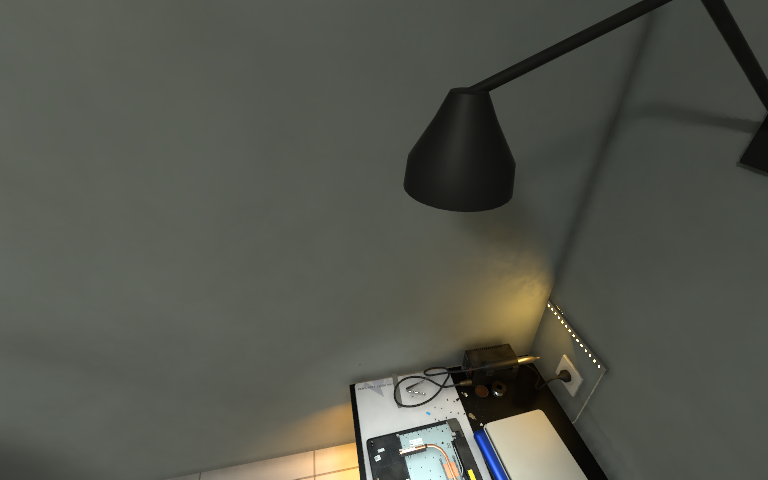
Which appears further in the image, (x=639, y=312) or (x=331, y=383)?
(x=331, y=383)

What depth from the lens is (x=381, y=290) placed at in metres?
0.906

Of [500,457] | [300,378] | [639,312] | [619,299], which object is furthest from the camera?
[300,378]

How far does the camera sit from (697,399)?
638 mm

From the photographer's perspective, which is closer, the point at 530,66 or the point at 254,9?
the point at 530,66

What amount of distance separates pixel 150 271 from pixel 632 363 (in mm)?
1089

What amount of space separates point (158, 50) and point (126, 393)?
0.894 metres

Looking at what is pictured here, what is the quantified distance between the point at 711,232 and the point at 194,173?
927mm

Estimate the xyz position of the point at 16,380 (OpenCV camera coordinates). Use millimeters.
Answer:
(-903, 345, 844)

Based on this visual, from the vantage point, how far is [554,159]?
2.568 ft

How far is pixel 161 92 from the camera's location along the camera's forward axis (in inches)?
22.41

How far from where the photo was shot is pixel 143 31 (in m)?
0.522

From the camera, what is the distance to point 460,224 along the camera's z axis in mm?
835

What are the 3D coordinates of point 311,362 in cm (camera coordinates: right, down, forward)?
(-21.4, 36.1, 101.1)

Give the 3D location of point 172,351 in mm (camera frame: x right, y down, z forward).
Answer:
(-546, 288, 887)

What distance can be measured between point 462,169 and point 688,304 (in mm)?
593

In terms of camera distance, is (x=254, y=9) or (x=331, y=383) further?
(x=331, y=383)

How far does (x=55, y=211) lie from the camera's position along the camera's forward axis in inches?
25.27

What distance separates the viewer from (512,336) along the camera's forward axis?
44.34 inches

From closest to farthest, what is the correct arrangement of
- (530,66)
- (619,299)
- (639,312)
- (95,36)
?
1. (530,66)
2. (95,36)
3. (639,312)
4. (619,299)

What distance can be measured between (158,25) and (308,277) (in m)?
0.547

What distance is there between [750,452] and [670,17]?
0.753 metres

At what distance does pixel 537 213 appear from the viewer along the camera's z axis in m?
0.861
